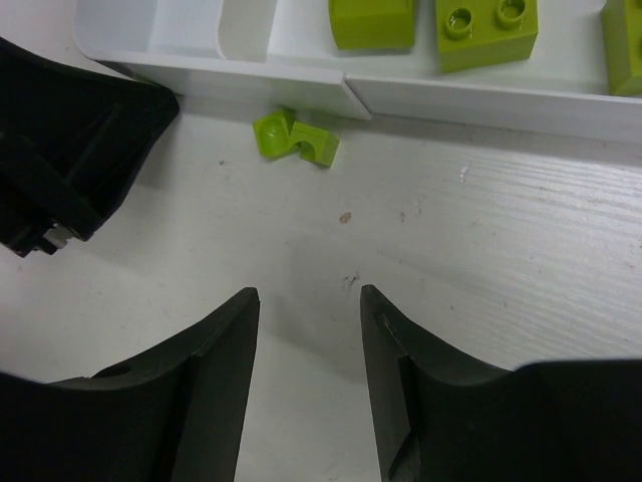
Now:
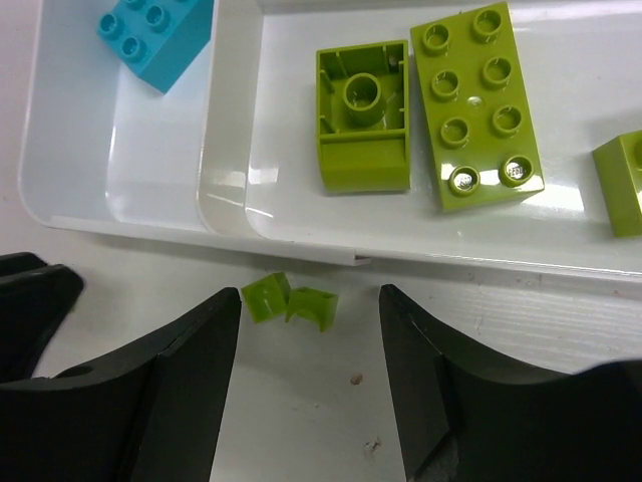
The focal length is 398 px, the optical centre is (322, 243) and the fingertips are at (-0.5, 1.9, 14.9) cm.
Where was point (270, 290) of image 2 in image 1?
[277, 126]
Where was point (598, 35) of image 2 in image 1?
out of view
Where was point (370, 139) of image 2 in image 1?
out of view
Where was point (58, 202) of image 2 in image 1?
[103, 34]
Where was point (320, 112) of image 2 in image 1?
out of view
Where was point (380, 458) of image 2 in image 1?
[355, 290]
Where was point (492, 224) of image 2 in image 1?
[489, 83]
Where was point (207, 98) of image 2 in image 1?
out of view
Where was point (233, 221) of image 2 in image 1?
[244, 51]
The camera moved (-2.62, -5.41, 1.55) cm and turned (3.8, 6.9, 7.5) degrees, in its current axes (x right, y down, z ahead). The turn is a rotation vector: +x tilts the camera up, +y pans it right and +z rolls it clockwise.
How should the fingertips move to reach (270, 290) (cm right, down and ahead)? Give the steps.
In image 1: (277, 126)
Lens distortion: small
Corrected for the turn = (277, 126) rotated by (-3.8, -6.9, -7.5) degrees = (215, 162)
Parallax in y = 162 − 290 = -128 px
Pixels from centre = 162 − 243 = -81 px
Depth = (focal length × move down − pixels from centre × move ahead) ÷ parallax = (398 × (-5.41) − (-81) × 1.55) ÷ (-128) = (-2153.18 − (-125.55)) ÷ (-128) = -2027.63 ÷ (-128) = 15.8 cm
Right of the camera = (x − centre x) × depth ÷ focal length = (270 − 322) × 15.8 ÷ 398 = -2.1 cm
Down from the camera = (y − centre y) × depth ÷ focal length = (290 − 243) × 15.8 ÷ 398 = 1.9 cm
From the fingertips = (right, down, depth) − fingertips = (-2.1, 1.9, 15.8) − (-0.5, 1.9, 14.9) = (-1.6, 0.0, 0.9) cm
Between the fingers? maybe
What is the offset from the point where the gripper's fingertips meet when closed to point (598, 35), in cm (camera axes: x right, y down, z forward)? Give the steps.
In image 1: out of view, so can't triangulate
Depth ≈ 13.6 cm
Right of the camera ≈ 9.6 cm
Down from the camera ≈ -7.2 cm
From the fingertips = (right, down, depth) − fingertips = (9.6, -7.2, 13.6) − (-0.5, 1.9, 14.9) = (10.1, -9.1, -1.3) cm
Between the fingers? no
